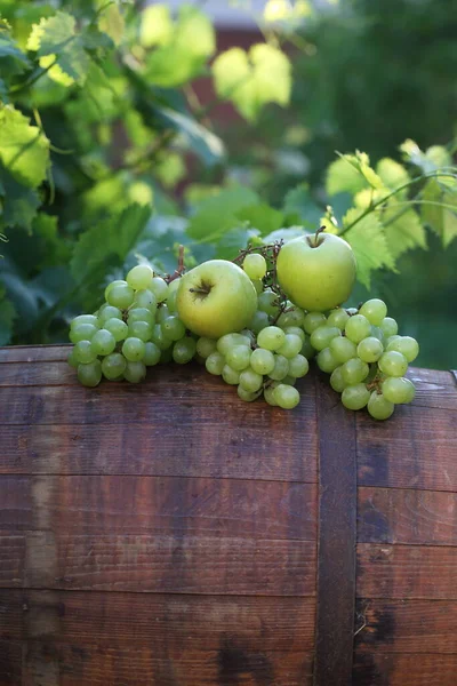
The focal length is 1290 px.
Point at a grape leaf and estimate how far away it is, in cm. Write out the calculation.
Pixel: (182, 49)
Edge pixels: (158, 85), (206, 16)
Apparent size = √((206 - 158)² + (85 - 16)²) = 84 px
True size ≈ 12.9 cm
Depth = focal length × true size / apparent size = 1290 × 12.9 / 84 = 198.1 cm
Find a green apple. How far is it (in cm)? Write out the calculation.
Pixel: (216, 298)
Edge pixels: (176, 306), (255, 290)
Apparent size = √((255 - 176)² + (306 - 290)²) = 81 px
True size ≈ 6.8 cm
Depth = focal length × true size / apparent size = 1290 × 6.8 / 81 = 108.3 cm
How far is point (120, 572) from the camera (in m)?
1.070
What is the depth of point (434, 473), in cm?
110.6
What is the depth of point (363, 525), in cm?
108.1
